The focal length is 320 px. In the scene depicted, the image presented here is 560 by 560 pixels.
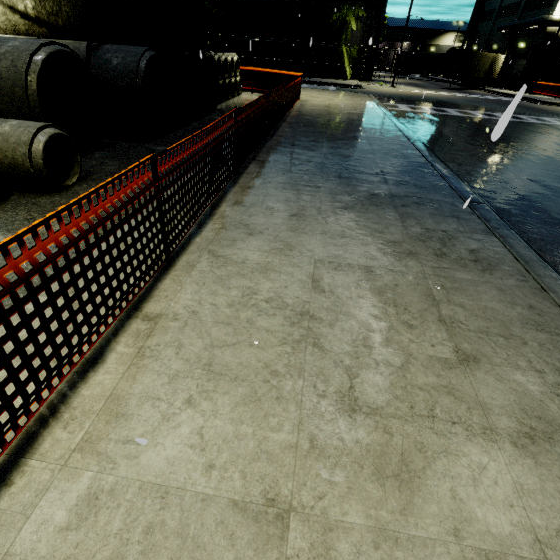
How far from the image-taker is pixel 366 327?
2825 millimetres

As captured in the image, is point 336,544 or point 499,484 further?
point 499,484

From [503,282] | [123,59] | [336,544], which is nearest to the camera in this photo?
[336,544]

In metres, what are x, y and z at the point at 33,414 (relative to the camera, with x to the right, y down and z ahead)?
(-1.51, 0.82, 1.96)

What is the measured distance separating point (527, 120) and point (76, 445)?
2387 cm

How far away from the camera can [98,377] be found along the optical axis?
222cm

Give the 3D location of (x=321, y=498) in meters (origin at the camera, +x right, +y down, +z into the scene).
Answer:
(0.22, 1.16, 1.73)

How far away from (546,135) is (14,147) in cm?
1852

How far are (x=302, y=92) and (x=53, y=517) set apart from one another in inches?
865

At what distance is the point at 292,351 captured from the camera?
254 cm

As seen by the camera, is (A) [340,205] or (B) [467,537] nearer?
(B) [467,537]

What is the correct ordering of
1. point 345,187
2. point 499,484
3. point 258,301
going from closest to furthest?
point 499,484, point 258,301, point 345,187

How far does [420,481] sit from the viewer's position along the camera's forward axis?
184 centimetres

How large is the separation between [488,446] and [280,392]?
4.39 feet

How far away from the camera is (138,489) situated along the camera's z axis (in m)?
1.70

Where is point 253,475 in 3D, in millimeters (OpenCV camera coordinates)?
(-148, 1078, 1794)

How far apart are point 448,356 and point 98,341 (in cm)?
278

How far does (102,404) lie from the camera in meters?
2.06

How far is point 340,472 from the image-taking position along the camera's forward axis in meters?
1.84

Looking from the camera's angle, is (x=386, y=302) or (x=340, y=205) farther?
(x=340, y=205)

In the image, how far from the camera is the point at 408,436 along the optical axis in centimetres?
205

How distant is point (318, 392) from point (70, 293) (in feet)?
7.76

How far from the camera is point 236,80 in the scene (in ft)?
52.7
